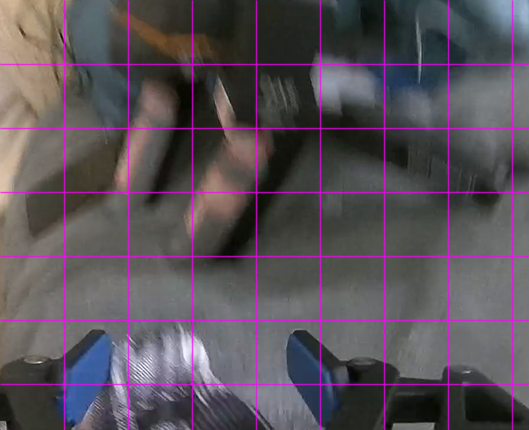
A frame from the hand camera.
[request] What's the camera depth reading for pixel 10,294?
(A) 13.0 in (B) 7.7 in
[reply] (A) 13.0 in
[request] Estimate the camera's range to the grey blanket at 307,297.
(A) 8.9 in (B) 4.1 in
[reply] (A) 8.9 in
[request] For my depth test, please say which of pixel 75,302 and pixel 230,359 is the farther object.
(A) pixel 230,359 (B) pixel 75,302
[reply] (B) pixel 75,302
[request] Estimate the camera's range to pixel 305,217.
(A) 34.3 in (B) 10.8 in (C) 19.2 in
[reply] (B) 10.8 in
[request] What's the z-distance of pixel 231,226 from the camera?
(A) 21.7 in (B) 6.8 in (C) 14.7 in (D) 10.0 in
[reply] (D) 10.0 in
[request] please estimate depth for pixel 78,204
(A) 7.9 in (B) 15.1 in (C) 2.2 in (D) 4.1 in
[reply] (B) 15.1 in
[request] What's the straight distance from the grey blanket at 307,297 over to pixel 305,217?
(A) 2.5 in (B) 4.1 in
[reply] (A) 2.5 in
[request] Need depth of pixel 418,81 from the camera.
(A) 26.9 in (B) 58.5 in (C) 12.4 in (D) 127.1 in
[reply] (C) 12.4 in
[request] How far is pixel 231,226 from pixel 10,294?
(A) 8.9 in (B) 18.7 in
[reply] (A) 8.9 in
